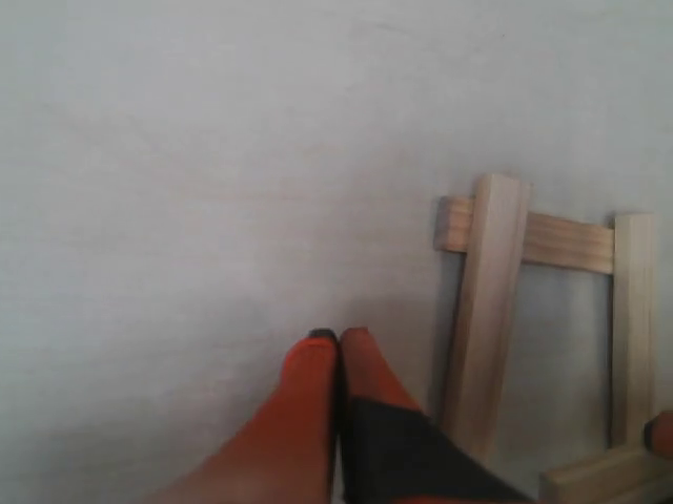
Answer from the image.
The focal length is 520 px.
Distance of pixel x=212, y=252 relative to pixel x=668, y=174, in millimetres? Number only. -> 211
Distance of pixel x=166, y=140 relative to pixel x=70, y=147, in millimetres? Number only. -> 22
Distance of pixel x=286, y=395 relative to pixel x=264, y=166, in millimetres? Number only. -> 75
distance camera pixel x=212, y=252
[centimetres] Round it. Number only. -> 14
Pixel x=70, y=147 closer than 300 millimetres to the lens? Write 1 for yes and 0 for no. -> 1
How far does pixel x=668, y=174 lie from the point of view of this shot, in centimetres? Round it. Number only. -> 24
